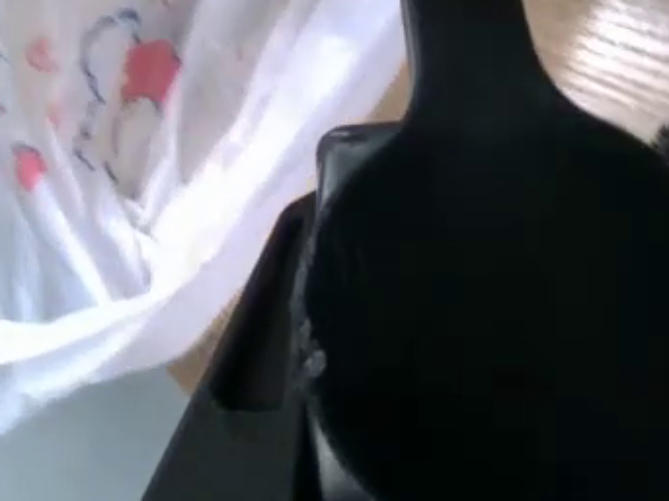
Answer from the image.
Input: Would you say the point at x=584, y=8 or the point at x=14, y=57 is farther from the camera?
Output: point at x=14, y=57
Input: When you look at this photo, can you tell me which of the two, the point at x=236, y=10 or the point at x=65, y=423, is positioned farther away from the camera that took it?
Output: point at x=65, y=423
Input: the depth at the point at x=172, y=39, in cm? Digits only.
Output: 33.3
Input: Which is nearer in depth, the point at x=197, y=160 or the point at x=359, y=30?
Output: point at x=359, y=30
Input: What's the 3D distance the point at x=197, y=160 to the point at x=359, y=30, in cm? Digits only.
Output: 10.2
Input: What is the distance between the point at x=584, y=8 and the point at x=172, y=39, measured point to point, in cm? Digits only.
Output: 21.0
